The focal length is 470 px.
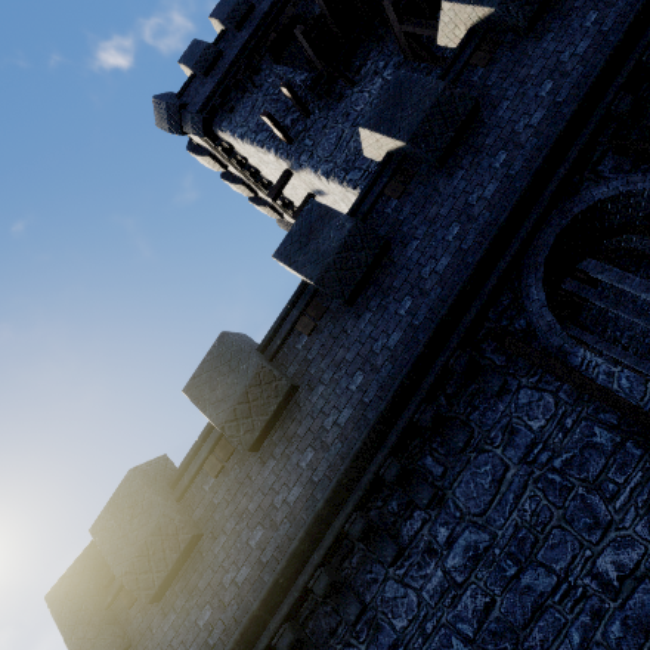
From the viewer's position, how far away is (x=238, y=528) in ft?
27.1

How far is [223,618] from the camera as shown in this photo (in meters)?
7.95

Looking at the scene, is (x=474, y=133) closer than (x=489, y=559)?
No

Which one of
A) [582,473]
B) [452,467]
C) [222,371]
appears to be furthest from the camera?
[222,371]

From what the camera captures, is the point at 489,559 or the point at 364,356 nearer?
the point at 489,559

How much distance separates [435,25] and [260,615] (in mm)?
15554

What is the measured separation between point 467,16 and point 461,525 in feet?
29.8

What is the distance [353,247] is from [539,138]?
3.62 metres

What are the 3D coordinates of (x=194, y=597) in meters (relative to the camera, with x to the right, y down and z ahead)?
(-2.14, 4.48, 8.30)

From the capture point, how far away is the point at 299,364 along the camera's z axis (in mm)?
8575

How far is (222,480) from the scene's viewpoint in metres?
8.67

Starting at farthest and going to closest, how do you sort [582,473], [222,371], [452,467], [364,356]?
1. [222,371]
2. [364,356]
3. [452,467]
4. [582,473]

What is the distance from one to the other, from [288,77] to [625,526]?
18.3 m

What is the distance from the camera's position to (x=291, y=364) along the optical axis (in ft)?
28.4

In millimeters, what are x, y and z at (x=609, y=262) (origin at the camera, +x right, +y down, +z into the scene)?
(13159, -2931, 20942)

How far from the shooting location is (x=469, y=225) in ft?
25.4

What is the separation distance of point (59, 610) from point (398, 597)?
6.09 meters

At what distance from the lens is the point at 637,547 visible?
600cm

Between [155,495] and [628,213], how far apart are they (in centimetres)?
955

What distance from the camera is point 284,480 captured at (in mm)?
8093

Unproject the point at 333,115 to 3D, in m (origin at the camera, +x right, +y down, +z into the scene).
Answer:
(0.33, -7.69, 16.84)

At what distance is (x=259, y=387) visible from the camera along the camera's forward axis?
831 centimetres

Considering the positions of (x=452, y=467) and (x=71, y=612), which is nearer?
(x=452, y=467)
